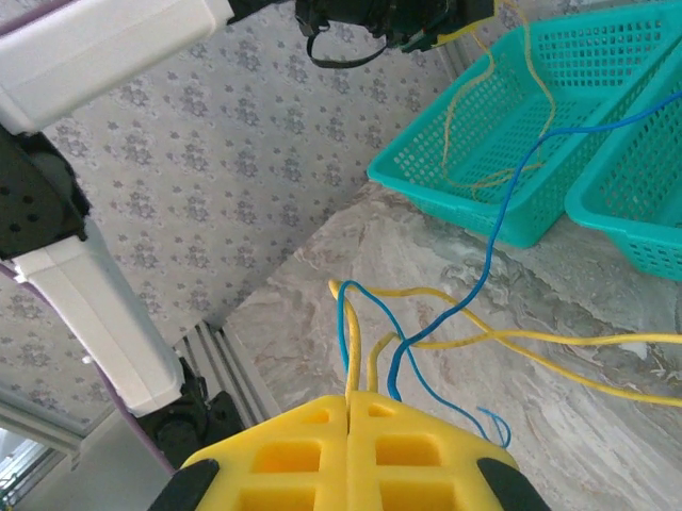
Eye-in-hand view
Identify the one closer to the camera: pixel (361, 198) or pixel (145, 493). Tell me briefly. Of pixel (145, 493) and pixel (361, 198), the one nearer the lens is pixel (145, 493).
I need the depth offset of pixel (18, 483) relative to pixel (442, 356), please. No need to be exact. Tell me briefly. Pixel (18, 483) is farther from the camera than pixel (442, 356) by 29 centimeters.
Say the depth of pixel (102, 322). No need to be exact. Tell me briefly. The distance between the lens and pixel (102, 322) is 36 centimeters.
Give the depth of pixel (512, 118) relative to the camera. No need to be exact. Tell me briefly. Pixel (512, 118) has a depth from the camera of 66 centimeters.
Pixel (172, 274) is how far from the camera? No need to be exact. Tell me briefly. Measured from the camera, pixel (172, 274) is 73 centimeters away.
